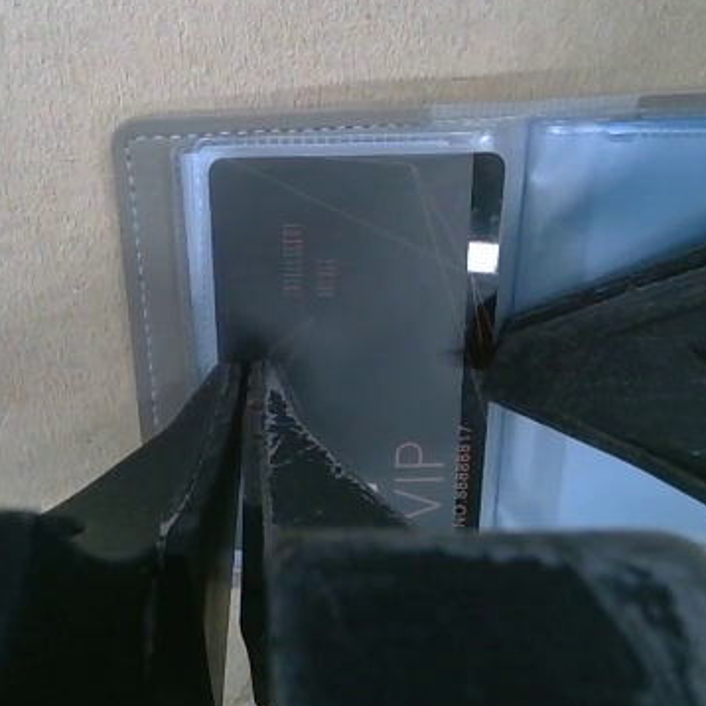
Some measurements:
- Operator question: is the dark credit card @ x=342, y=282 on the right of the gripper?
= yes
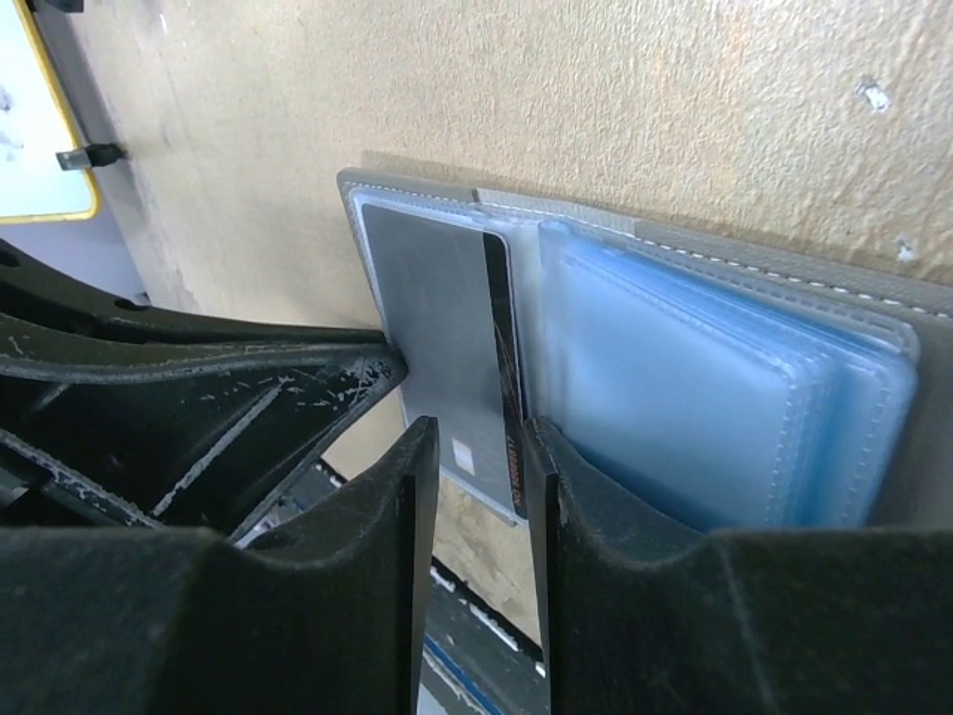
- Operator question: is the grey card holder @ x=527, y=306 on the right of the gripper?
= yes
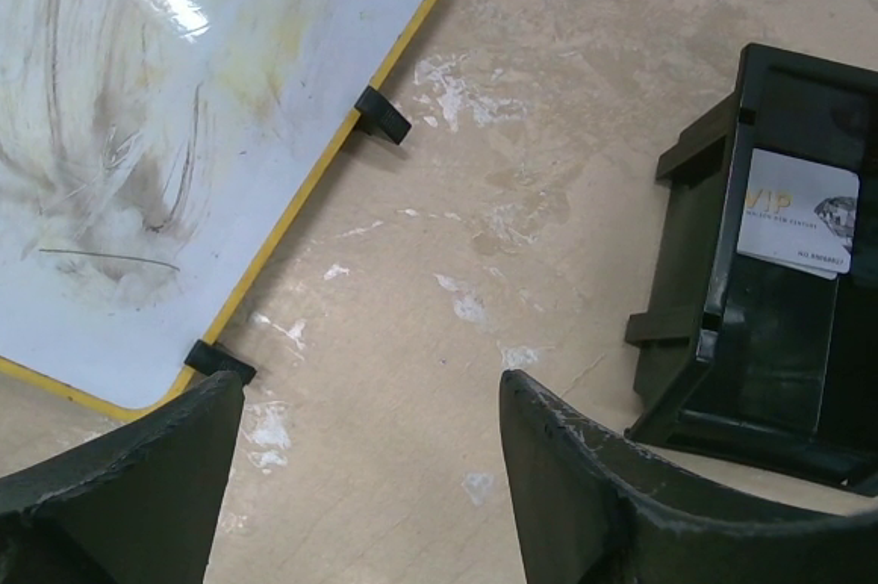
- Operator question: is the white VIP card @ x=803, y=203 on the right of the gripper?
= yes
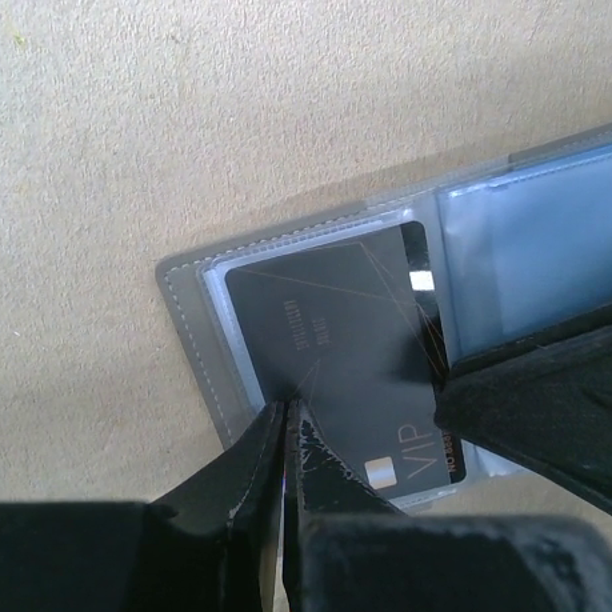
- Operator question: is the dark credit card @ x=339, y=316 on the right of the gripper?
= yes
